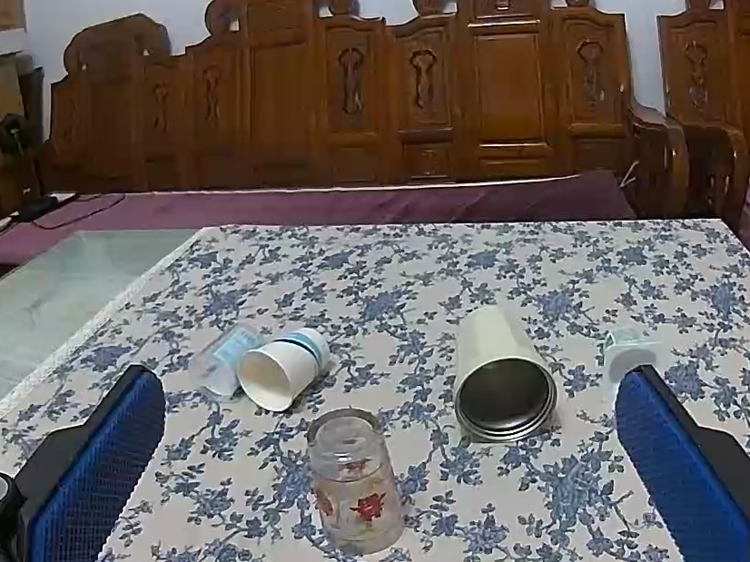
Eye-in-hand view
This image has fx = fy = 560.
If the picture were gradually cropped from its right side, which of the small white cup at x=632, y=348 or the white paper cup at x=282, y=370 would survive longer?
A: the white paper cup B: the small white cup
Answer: A
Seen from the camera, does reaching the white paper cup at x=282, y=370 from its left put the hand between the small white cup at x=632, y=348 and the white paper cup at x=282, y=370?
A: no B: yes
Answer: A
